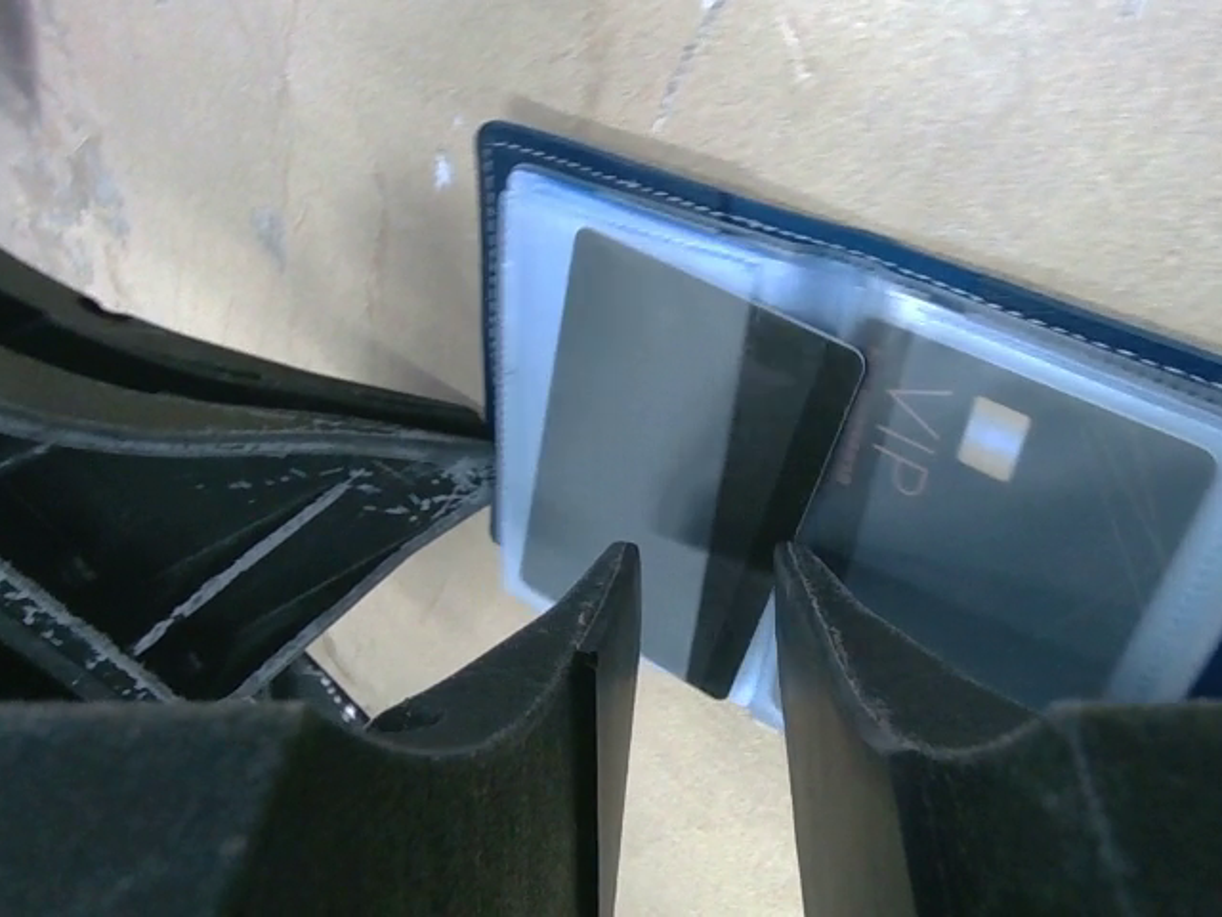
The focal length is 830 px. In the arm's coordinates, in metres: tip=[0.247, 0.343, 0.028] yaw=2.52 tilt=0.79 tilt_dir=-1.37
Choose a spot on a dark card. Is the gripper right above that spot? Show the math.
Dark card: pixel (1005, 507)
Spot straight below the gripper: (728, 542)
Gap right in the picture ≈ 0.049 m
Gap up in the picture ≈ 0.019 m
Picture right, in the arm's axes = (cos(yaw), sin(yaw)) = (cos(2.52), sin(2.52)) = (-0.813, 0.582)
Picture up, in the arm's axes = (-sin(yaw), cos(yaw)) = (-0.582, -0.813)
Move = gap right × picture right + gap up × picture up = 0.049 × (-0.813, 0.582) + 0.019 × (-0.582, -0.813) = (-0.051, 0.013) m
Target = tip + move = (0.247, 0.343) + (-0.051, 0.013) = (0.196, 0.356) m
Length of the move = √((-0.051)² + 0.013²) = 0.053 m
Lined up (within 0.02 m)? 0.053 ≥ 0.02, so no
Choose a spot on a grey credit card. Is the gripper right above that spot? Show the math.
Grey credit card: pixel (701, 390)
Spot straight below the gripper: (728, 542)
Gap right in the picture ≈ -0.005 m
Gap up in the picture ≈ 0.029 m
Picture right, in the arm's axes = (cos(yaw), sin(yaw)) = (cos(2.52), sin(2.52)) = (-0.813, 0.582)
Picture up, in the arm's axes = (-sin(yaw), cos(yaw)) = (-0.582, -0.813)
Move = gap right × picture right + gap up × picture up = -0.005 × (-0.813, 0.582) + 0.029 × (-0.582, -0.813) = (-0.013, -0.026) m
Target = tip + move = (0.247, 0.343) + (-0.013, -0.026) = (0.234, 0.317) m
Length of the move = √((-0.013)² + (-0.026)²) = 0.029 m
Lined up (within 0.02 m)? 0.029 ≥ 0.02, so no
